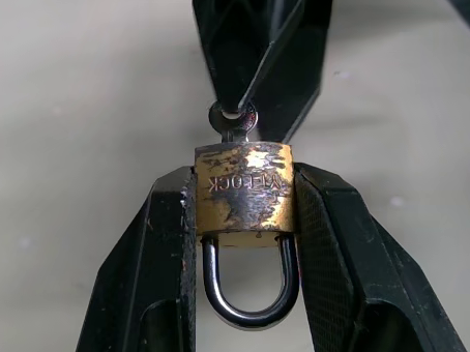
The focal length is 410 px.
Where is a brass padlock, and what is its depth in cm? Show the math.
Pixel: (244, 196)
Edges: (240, 113), (251, 328)
Size in the image = sqrt((251 - 240)**2 + (328 - 113)**2) = 215 px
Actual size ~ 4.9 cm
Depth = focal length * actual size / size in the image = 410 * 4.9 / 215 = 9.3 cm
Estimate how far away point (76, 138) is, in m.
0.24
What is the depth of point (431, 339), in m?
0.06
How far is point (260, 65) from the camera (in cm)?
9.6
